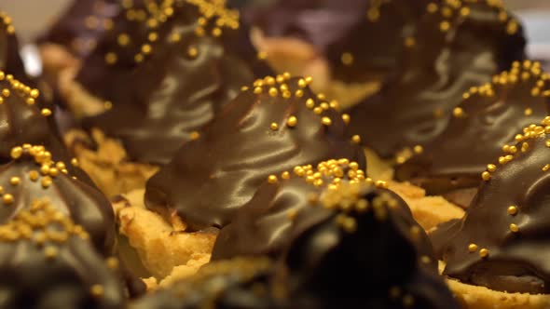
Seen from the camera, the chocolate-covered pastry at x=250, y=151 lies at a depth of 0.277 m.
